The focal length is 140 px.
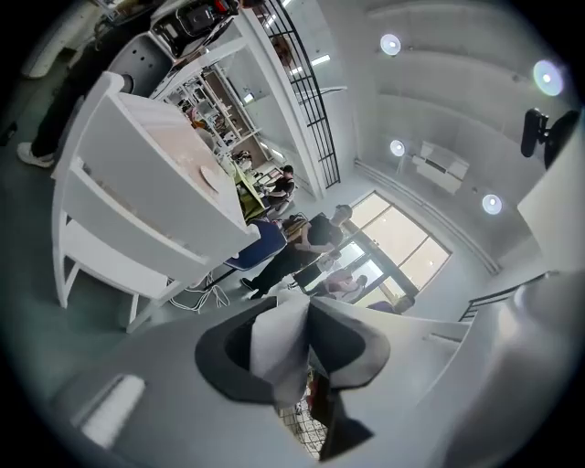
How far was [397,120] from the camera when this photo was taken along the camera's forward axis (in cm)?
271.1

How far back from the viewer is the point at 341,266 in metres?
3.790

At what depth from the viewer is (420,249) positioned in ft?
10.323

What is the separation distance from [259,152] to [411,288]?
22.612 feet

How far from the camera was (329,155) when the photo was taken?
416.8 cm

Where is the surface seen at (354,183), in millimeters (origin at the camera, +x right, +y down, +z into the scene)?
(2346, -1789, 4821)

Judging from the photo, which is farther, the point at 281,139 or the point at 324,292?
the point at 281,139

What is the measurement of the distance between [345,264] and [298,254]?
2.899 m

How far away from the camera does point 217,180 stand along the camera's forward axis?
59.3 centimetres

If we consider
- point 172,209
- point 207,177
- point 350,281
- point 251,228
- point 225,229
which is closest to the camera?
point 172,209

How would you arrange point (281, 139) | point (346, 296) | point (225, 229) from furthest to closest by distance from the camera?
point (281, 139) > point (346, 296) > point (225, 229)

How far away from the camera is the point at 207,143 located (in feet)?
3.474

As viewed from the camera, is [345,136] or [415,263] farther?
[345,136]

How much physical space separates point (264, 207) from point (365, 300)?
3455 millimetres

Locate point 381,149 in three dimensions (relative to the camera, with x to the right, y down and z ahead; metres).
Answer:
(3.144, -2.854, 3.948)

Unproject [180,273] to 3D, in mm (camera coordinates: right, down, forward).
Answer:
(-248, 97, 250)

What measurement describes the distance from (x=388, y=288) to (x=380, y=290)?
21.2cm

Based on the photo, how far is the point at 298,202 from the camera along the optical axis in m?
5.169

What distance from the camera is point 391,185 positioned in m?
3.838

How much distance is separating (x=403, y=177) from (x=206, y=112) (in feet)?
18.734

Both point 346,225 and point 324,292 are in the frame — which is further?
point 346,225

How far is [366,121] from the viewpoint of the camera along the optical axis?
3426 millimetres

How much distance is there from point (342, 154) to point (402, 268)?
4.131 m
